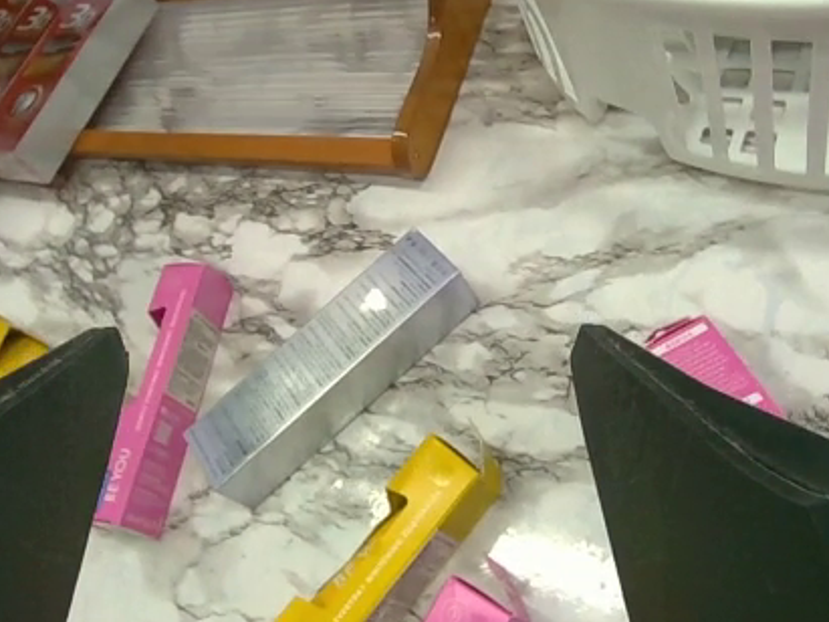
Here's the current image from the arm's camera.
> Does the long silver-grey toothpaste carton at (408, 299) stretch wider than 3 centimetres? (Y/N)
Y
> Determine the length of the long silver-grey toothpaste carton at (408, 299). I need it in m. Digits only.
0.166
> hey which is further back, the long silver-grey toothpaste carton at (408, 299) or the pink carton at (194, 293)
pink carton
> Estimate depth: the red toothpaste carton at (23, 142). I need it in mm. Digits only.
591
